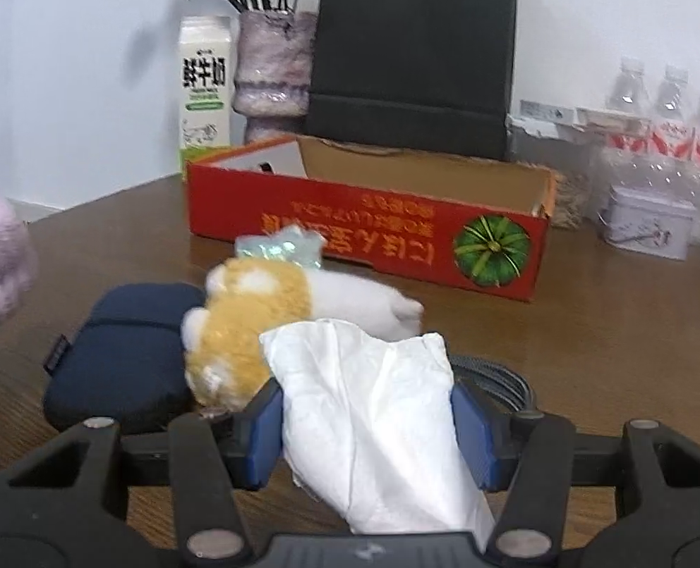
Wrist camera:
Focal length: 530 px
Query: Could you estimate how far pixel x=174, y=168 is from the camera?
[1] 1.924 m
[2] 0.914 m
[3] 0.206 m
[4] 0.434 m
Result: 2
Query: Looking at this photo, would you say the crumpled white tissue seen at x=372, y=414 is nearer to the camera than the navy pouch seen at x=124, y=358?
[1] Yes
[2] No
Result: 1
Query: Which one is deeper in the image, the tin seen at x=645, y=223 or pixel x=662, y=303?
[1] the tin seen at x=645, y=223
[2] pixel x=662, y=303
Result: 1
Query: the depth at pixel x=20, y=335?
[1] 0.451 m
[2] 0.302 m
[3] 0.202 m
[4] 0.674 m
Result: 2
